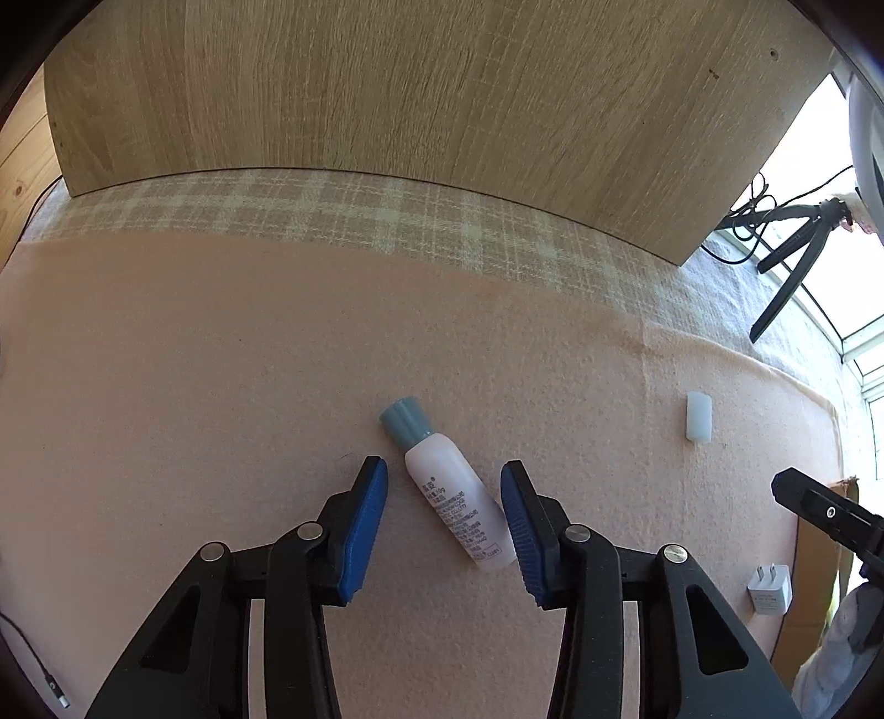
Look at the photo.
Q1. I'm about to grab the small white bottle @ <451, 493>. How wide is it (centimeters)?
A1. 2.1 centimeters

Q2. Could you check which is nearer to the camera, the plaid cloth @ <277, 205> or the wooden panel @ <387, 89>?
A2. The wooden panel

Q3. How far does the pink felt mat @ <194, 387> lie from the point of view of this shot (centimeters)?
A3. 12.2 centimeters

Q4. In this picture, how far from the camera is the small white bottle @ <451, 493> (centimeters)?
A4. 11.7 centimeters

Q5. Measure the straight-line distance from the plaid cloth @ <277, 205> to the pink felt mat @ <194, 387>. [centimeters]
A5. 11.3 centimeters

